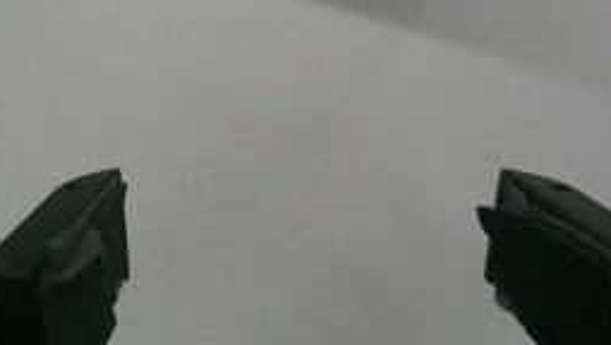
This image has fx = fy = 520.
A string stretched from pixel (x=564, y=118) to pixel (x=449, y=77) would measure 5 centimetres.
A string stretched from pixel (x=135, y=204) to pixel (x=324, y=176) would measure 7 centimetres.
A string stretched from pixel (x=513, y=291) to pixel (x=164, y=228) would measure 12 centimetres.
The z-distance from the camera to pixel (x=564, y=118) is 21 centimetres.
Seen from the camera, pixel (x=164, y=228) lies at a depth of 18 centimetres.
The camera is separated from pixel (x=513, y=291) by 9 centimetres.
